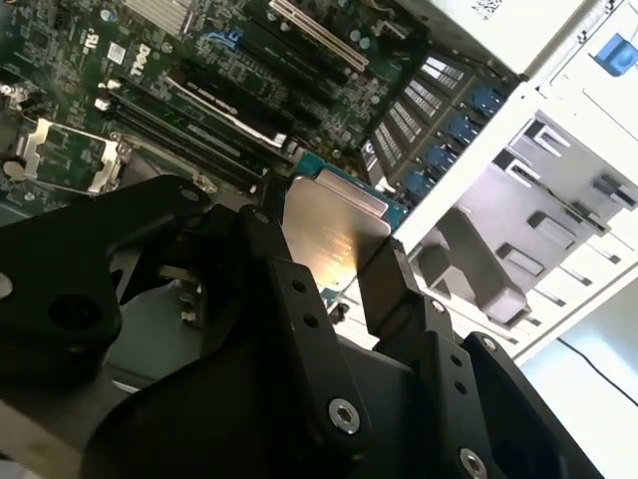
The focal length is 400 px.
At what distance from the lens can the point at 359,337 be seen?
515mm

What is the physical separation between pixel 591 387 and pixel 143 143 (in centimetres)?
70.5

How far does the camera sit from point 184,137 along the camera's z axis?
1.153ft

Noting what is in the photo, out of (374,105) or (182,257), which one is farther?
(374,105)

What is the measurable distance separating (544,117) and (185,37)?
325 millimetres

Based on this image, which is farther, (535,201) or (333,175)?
(535,201)

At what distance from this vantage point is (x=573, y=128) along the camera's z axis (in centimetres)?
38.3

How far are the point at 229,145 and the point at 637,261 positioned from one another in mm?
488

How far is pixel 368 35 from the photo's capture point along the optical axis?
0.31m

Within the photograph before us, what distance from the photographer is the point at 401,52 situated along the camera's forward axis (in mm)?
263

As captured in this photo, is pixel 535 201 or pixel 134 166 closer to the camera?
pixel 134 166

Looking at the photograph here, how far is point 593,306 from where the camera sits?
1.634 ft

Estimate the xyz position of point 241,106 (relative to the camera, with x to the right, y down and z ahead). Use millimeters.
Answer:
(-54, -94, 278)

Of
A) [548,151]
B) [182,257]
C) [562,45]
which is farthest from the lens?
[548,151]

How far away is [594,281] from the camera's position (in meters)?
0.48

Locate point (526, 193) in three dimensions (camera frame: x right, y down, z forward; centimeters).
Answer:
(21.6, -4.7, 40.6)

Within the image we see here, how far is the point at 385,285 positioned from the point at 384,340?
2.2 cm

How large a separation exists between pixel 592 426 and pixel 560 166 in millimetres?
519

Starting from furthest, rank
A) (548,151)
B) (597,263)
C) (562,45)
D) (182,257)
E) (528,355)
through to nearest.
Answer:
1. (528,355)
2. (597,263)
3. (548,151)
4. (562,45)
5. (182,257)

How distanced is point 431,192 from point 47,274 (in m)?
0.19

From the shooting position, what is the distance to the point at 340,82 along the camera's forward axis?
32.6cm

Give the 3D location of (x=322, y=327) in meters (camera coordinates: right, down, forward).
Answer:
(0.001, 0.018, 0.078)

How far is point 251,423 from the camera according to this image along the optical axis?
64 millimetres
